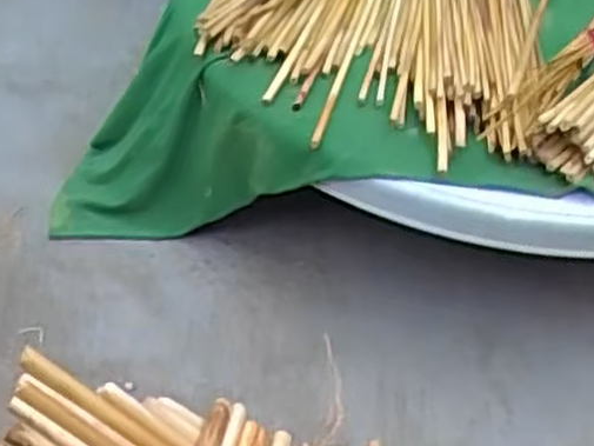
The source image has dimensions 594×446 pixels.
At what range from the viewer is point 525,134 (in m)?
1.07

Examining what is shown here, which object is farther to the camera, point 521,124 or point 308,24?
point 308,24

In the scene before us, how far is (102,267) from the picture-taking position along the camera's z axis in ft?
3.74

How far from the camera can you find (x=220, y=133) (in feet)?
3.79

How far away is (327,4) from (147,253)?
45.1cm

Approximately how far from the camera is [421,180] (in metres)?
1.04

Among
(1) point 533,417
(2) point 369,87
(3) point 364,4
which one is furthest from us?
(3) point 364,4

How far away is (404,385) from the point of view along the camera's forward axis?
105.2 centimetres

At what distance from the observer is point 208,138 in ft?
3.81

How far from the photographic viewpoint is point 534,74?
1.14m

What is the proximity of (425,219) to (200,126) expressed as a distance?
312mm

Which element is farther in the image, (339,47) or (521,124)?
(339,47)

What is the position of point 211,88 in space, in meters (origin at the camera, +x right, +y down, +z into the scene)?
(-0.110, -0.172, 1.173)

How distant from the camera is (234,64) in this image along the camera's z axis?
1.18 m

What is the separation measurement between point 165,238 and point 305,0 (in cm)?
40.1

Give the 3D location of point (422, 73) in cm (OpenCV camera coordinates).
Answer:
(16.1, -19.2, 119.2)

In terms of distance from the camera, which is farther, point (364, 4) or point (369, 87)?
point (364, 4)

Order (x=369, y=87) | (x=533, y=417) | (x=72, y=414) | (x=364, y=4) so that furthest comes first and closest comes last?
1. (x=364, y=4)
2. (x=369, y=87)
3. (x=533, y=417)
4. (x=72, y=414)

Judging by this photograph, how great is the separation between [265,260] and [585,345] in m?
0.41

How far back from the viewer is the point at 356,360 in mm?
1057

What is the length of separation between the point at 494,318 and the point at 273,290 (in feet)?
0.92

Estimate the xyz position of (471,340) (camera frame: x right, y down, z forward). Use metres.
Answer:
(0.209, 0.141, 1.138)

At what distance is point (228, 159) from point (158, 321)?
228 millimetres
